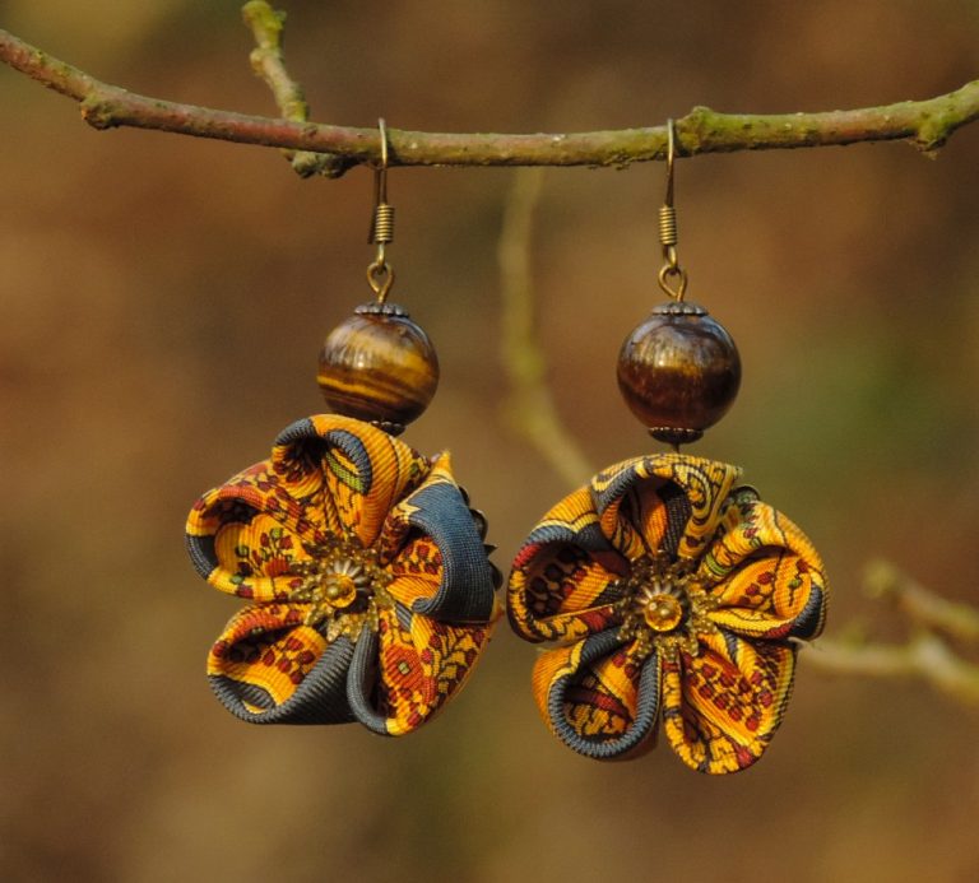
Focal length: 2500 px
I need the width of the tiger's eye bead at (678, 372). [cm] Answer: To fit around the tiger's eye bead at (678, 372), the fingers should spread 1.3 centimeters.
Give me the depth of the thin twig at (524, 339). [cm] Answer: The depth of the thin twig at (524, 339) is 39.4 centimeters.
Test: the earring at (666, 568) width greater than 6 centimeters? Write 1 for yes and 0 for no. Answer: 0
